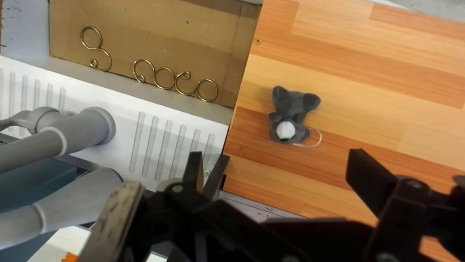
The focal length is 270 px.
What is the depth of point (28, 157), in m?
0.272
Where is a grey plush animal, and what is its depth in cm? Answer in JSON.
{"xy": [292, 112], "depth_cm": 28.3}
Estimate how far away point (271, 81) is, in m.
0.294
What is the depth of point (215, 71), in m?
0.413
